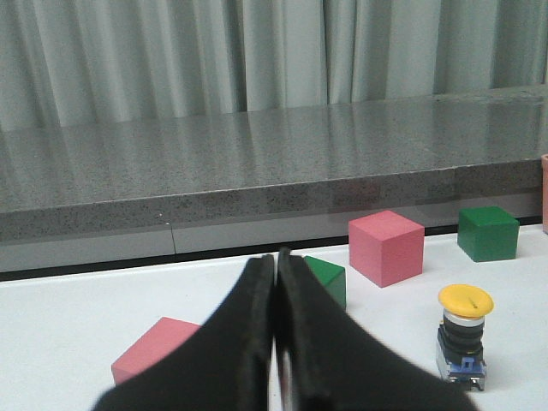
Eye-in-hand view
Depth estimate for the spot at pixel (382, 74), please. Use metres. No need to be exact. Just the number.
1.17
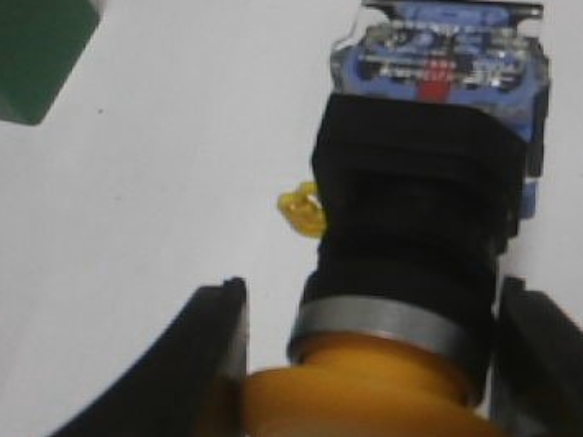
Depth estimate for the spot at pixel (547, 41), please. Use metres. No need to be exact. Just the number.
0.25
